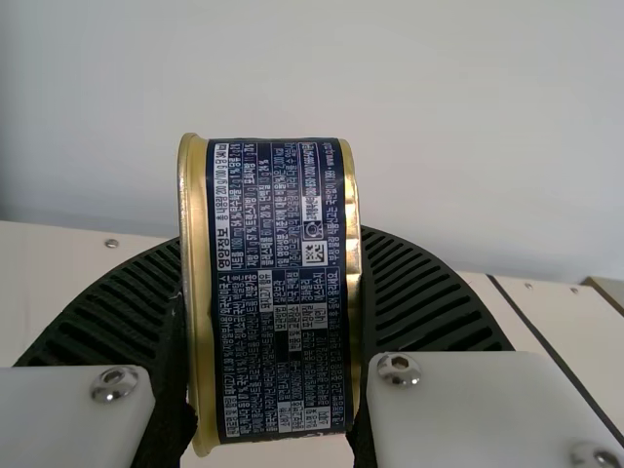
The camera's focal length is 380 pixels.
How far back is the surface at (614, 243) relative to the can at pixel (283, 292), as seen by the camera? Answer in a sentence.
Answer:
Relative to the can at pixel (283, 292), the surface at (614, 243) is further back by 678 mm.
Which of the two, the surface at (524, 394) or the surface at (141, 26), is further from the camera? Answer in a sentence.
Answer:
Seen from the camera, of the surface at (524, 394) and the surface at (141, 26) the further one is the surface at (141, 26).
Next: the surface at (105, 66) or the surface at (486, 382), which is closer to the camera? Answer in a sentence.
Answer:
Of the two, the surface at (105, 66) and the surface at (486, 382), the one nearest the camera is the surface at (486, 382).
the depth at the surface at (73, 328)? Answer in a sentence.
Answer:
From where the picture was taken, the surface at (73, 328) is about 83 mm away.
What's the depth of the surface at (467, 18) in this frame? Answer in a sentence.
Answer:
From the viewpoint of this photo, the surface at (467, 18) is 447 mm away.
